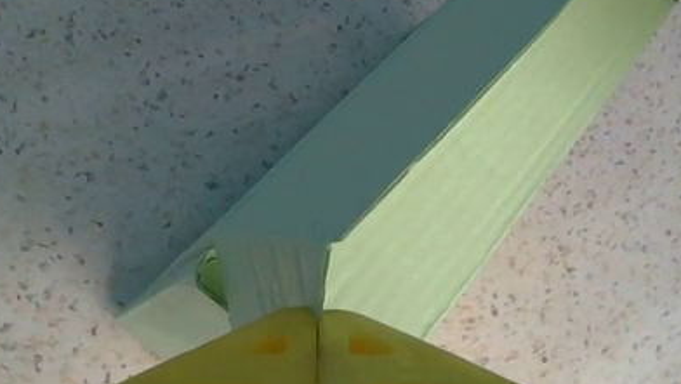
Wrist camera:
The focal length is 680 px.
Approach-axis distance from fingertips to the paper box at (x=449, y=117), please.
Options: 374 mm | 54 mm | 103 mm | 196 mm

54 mm

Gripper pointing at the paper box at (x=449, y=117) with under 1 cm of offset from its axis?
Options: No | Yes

No

